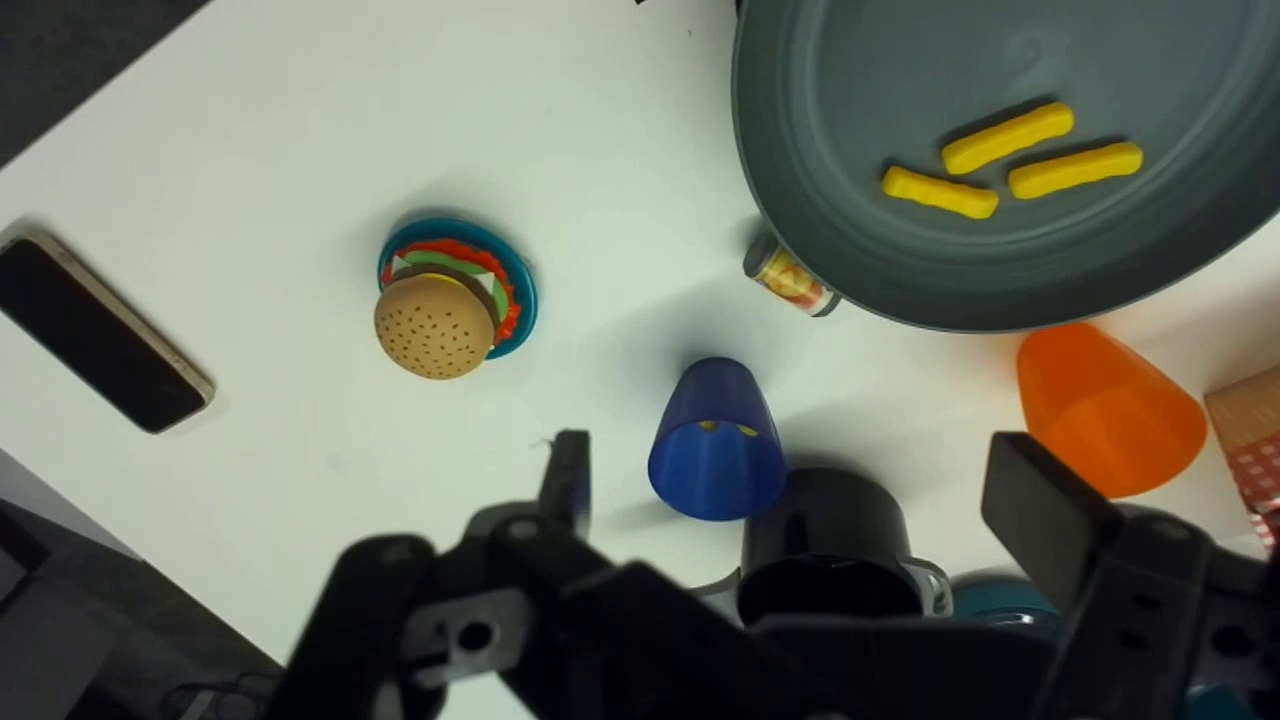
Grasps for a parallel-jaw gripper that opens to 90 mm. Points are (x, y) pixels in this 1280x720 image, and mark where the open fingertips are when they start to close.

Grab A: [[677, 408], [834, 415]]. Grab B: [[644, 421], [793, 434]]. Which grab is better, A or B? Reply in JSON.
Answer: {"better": "B", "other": "finger_hits_object"}

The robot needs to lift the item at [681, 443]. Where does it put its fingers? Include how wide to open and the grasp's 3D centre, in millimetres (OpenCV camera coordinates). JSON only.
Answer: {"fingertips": [[643, 424], [794, 431]], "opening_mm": 90, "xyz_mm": [45, 40, 440]}

